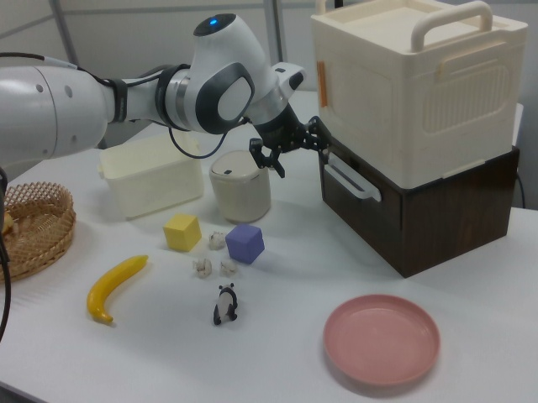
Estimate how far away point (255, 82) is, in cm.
80.0
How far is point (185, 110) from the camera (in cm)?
75.1
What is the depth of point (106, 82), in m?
0.73
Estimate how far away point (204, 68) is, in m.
0.74
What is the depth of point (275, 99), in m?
0.83
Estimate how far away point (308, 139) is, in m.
0.95
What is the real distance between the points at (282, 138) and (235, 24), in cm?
22.0
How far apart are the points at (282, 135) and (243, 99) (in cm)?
14.1
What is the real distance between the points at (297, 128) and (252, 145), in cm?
9.2
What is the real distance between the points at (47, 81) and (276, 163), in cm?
49.5
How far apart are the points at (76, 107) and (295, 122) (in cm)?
41.2
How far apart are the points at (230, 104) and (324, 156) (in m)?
0.27
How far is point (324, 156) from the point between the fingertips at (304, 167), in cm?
5.3
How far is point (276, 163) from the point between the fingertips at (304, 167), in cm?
5.8
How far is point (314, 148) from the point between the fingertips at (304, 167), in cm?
6.8
